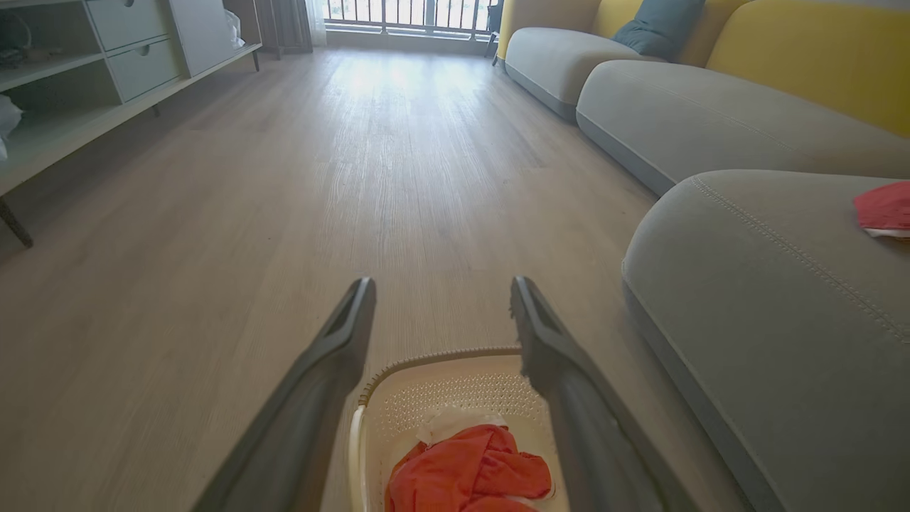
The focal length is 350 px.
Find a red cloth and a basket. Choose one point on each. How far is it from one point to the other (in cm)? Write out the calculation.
Red cloth: pixel (459, 475), depth ~ 44.2 cm
Basket: pixel (472, 379), depth ~ 49.9 cm
Difference in the image plane ~ 10.4 cm
Depth difference = 49.9 - 44.2 = 5.7 cm
Straight-line distance = sqrt(difference in the image plane**2 + depth difference**2) = sqrt(10.4**2 + 5.7**2) = 11.9 cm
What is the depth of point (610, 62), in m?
1.469
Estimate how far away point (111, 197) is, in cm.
98.6
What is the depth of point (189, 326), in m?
0.668
